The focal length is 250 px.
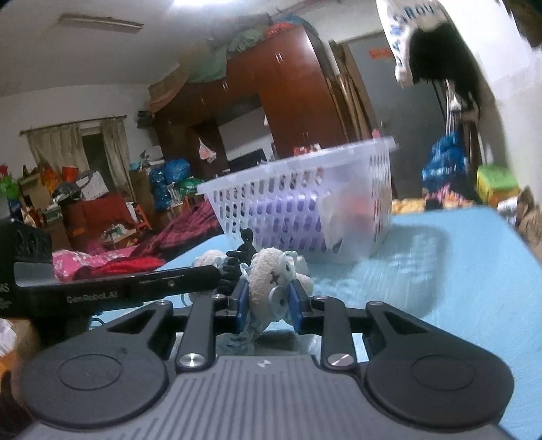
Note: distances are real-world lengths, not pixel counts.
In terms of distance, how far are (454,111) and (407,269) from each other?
4.526 feet

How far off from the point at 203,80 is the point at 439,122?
2.800 meters

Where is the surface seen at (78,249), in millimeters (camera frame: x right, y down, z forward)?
(-2278, 256, 2387)

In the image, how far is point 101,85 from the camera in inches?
118.99

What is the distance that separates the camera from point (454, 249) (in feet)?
0.738

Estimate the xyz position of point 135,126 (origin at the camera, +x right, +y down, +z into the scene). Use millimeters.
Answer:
(-2252, -1706, 3585)

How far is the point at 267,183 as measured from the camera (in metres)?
0.296

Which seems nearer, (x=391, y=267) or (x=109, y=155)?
(x=391, y=267)

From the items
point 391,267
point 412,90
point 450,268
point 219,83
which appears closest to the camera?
point 450,268

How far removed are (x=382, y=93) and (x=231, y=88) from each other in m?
1.710

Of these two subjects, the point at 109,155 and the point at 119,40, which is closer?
the point at 119,40

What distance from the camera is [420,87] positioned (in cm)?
195.3

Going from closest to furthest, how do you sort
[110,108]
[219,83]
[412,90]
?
[412,90] → [219,83] → [110,108]

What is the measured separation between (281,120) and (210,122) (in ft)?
3.784

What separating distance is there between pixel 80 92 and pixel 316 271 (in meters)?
4.488

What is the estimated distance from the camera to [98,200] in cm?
263.9

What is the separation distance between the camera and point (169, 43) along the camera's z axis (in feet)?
8.956

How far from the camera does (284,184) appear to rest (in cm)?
28.2

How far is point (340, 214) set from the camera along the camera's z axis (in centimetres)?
26.3

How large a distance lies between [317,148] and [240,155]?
140.4 centimetres

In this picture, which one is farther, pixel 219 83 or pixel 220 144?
pixel 220 144

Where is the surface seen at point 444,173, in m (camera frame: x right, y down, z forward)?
(1.026, -0.320, 1.196)

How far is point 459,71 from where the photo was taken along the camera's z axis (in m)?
0.781
